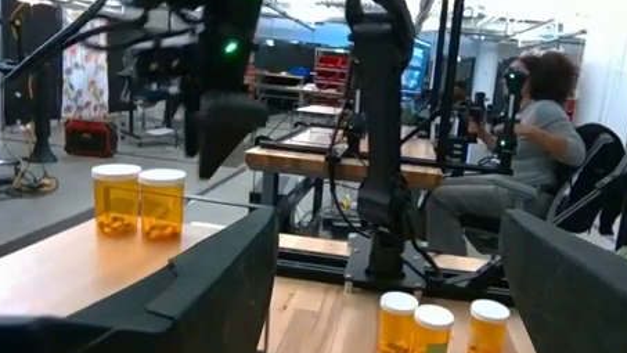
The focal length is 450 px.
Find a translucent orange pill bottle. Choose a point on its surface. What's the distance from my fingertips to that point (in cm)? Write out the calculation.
Where the fingertips would meet: at (398, 231), depth ≈ 11.0 cm
Translucent orange pill bottle: at (399, 303), depth ≈ 54.0 cm
Ahead = object depth − fingertip depth = 54.0 − 11.0 = 43.0 cm
Right of the fingertips ≈ 4.1 cm
Down from the fingertips ≈ 16.3 cm
Distance = √(ahead² + right² + down²) = √(43.0² + 4.1² + 16.3²) = 46.2 cm
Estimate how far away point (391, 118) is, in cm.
63.0
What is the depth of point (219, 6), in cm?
40.1
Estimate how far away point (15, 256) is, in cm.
38.7
